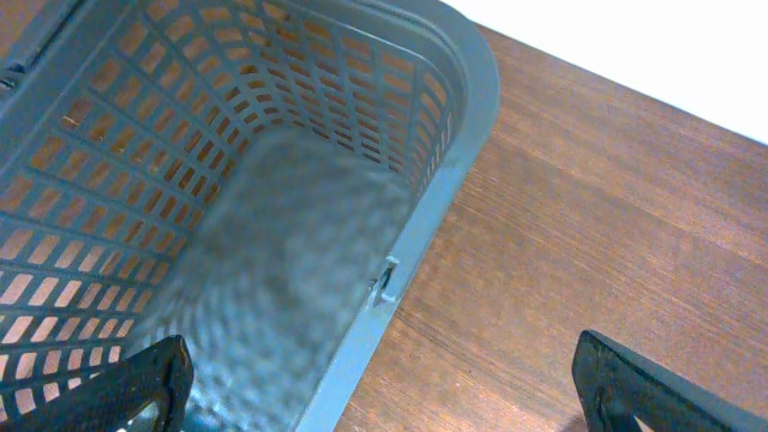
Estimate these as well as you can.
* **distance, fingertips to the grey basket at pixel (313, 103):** 36.7 centimetres.
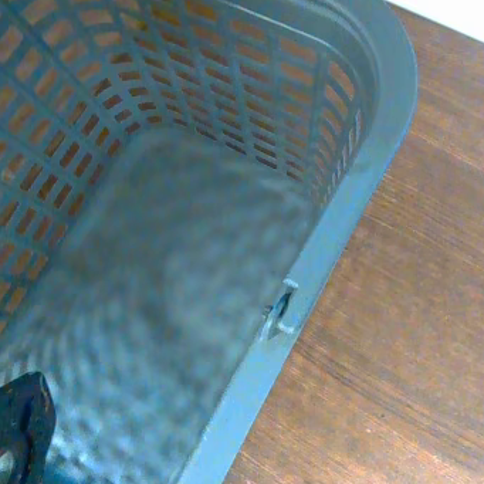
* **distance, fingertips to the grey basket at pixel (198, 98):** 36.7 centimetres.
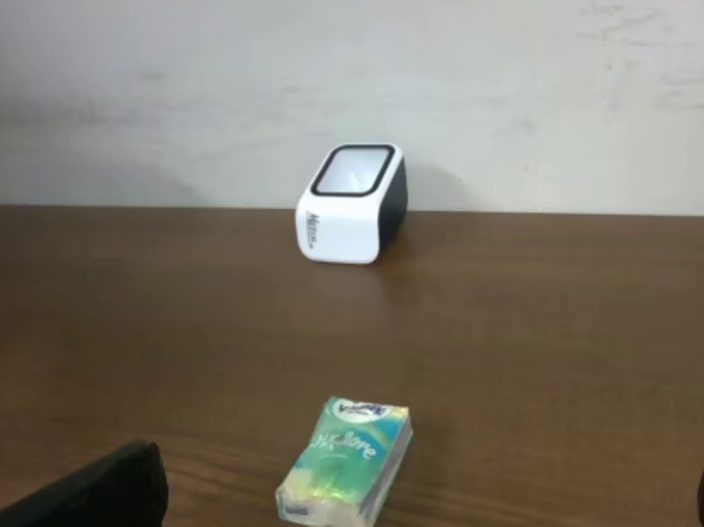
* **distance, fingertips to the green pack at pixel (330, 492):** 20.3 centimetres.
